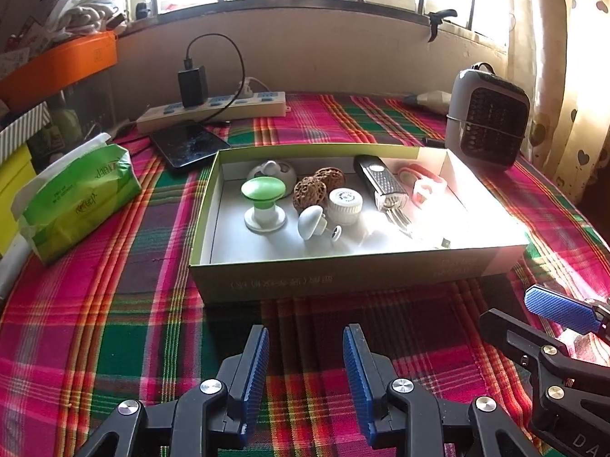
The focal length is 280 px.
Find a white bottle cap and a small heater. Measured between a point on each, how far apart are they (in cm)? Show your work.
White bottle cap: pixel (344, 201), depth ~ 21.1 cm
Small heater: pixel (488, 109), depth ~ 25.1 cm
Gap across the image ~ 24.0 cm
Depth gap = 25.1 - 21.1 = 4.0 cm
Straight-line distance = sqrt(gap across the image**2 + depth gap**2) = sqrt(24.0**2 + 4.0**2) = 24.3 cm
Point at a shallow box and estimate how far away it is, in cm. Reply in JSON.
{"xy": [299, 265], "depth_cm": 15.0}
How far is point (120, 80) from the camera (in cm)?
39.6
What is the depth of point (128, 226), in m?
0.220
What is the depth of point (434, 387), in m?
0.135
